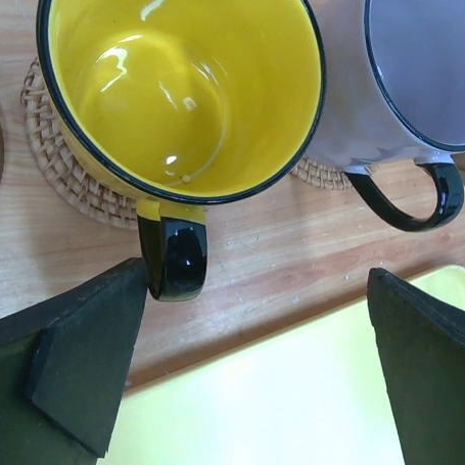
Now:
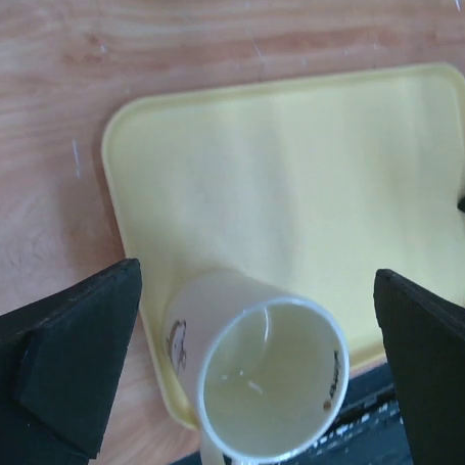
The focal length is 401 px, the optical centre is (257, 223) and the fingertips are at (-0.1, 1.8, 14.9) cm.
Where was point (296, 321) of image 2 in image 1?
out of view
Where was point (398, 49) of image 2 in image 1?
[406, 260]
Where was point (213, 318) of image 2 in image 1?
out of view
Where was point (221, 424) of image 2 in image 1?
out of view
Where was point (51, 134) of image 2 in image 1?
out of view
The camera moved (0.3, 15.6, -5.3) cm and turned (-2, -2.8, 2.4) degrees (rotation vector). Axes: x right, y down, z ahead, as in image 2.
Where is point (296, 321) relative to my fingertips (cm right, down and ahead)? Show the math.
Same point in image 1: out of view, so can't triangulate
Depth ≈ 24.0 cm
Right of the camera = (x - centre x) · depth / focal length = (296 - 257) · 24.0 / 401 = 2.3 cm
Down from the camera = (y - centre y) · depth / focal length = (321 - 223) · 24.0 / 401 = 5.9 cm
From the fingertips = (right, down, depth) - fingertips = (2.3, 5.9, 24.0) - (-0.1, 1.8, 14.9) = (2.4, 4.1, 9.1) cm
Would the fingertips close on that exact spot? no
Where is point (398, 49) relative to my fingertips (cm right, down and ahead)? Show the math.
Same point in image 1: (406, 260)
Lens distortion: small
Without the rotation = (406, 260) rotated by (2, 2.8, -2.4) degrees = (430, 240)
Shift in y = 240 - 49 = 191 px
Pixels from centre = 240 - 223 = 17 px
Depth = (focal length · move down - pixels from centre · move ahead) / shift = (401 · 15.6 - 17 · (-5.3)) / 191 = (6255.6 - (-90.1)) / 191 = 6345.7 / 191 = 33.2 cm
Right of the camera ≈ 11.8 cm
Down from the camera ≈ -14.6 cm
From the fingertips = (right, down, depth) - fingertips = (11.8, -14.6, 33.2) - (-0.1, 1.8, 14.9) = (11.9, -16.4, 18.3) cm
Would the fingertips close on that exact spot? no
